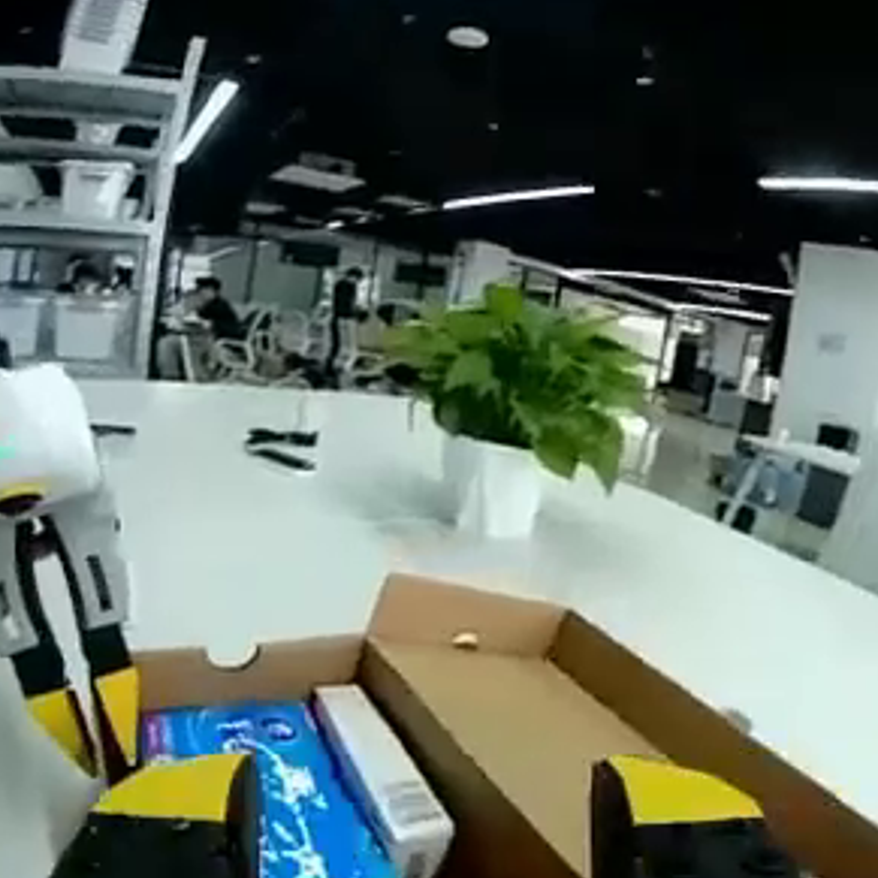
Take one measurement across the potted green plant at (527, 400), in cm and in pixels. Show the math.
Actual size ≈ 26.6 cm
Edge pixels: (448, 436), (636, 353)
Size in pixels = sqrt((636 - 448)^2 + (436 - 353)^2) = 206 px
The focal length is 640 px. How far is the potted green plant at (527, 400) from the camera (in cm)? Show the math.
Depth = focal length * actual size / size in pixels = 640 * 26.6 / 206 = 82.6 cm
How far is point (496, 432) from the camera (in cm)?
78.9
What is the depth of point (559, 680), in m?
0.397
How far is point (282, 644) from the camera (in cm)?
32.8
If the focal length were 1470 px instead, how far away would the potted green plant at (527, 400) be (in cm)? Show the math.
Depth = focal length * actual size / size in pixels = 1470 * 26.6 / 206 = 189.8 cm
